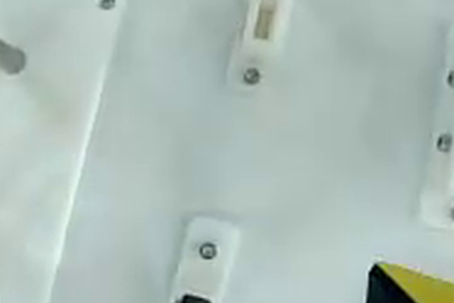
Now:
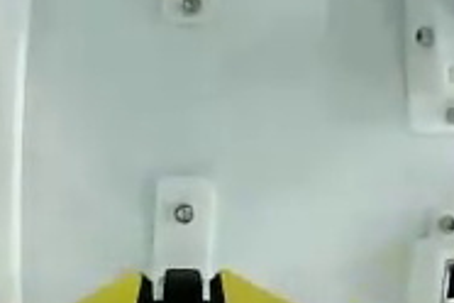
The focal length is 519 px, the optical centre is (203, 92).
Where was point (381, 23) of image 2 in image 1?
[413, 122]
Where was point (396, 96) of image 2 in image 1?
[411, 188]
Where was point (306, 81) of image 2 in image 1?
[335, 161]
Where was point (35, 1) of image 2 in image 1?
[119, 45]
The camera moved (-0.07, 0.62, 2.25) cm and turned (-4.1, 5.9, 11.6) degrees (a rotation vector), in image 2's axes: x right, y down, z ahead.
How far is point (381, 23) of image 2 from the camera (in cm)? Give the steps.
In image 1: (413, 122)
Lens distortion: too large to triangulate
Depth: about 14.3 cm
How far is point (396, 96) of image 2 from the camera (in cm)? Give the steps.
In image 1: (411, 188)
Lens distortion: too large to triangulate
Depth: about 14.1 cm
